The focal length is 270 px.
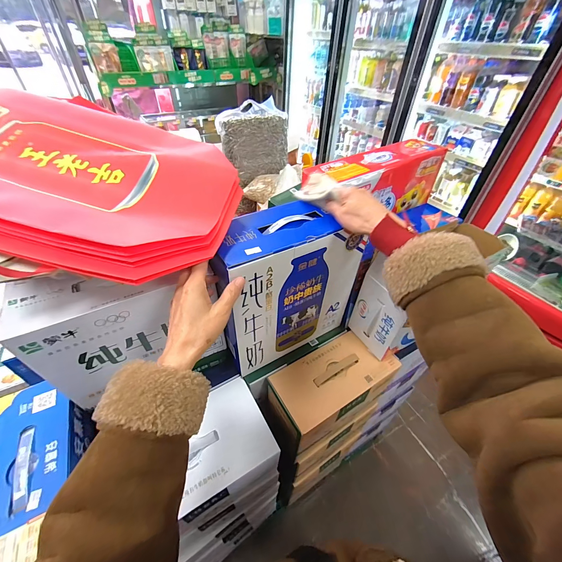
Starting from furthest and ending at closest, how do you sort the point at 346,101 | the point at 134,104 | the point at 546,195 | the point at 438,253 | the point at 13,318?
the point at 134,104, the point at 346,101, the point at 546,195, the point at 13,318, the point at 438,253

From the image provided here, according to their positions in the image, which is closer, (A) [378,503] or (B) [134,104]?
(A) [378,503]

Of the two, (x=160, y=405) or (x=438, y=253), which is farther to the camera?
(x=438, y=253)

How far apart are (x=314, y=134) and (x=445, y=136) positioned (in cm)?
111.0

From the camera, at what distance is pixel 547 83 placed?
0.973 m

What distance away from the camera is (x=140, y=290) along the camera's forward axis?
1.229 feet

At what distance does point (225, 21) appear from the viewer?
210.9cm

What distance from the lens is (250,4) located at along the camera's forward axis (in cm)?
203.9

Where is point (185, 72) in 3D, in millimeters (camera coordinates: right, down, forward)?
(-710, -1558, 2004)

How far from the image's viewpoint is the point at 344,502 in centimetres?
110.3

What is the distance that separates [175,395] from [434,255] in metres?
0.311

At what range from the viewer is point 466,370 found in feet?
0.900

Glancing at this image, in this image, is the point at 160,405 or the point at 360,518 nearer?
the point at 160,405

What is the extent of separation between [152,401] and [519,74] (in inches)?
68.39

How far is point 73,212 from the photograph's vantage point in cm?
32.3

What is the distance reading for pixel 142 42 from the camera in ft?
5.989

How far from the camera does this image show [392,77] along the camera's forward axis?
1.553 meters

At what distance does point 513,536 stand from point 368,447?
1100 mm

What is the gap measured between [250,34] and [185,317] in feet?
8.919

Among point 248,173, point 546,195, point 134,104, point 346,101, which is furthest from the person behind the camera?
point 134,104

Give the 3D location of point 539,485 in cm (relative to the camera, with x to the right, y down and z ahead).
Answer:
(20.0, 15.8, 20.8)

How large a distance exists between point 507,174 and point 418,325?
1289 millimetres

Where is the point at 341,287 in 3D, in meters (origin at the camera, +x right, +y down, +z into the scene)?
(0.126, 0.014, 0.558)
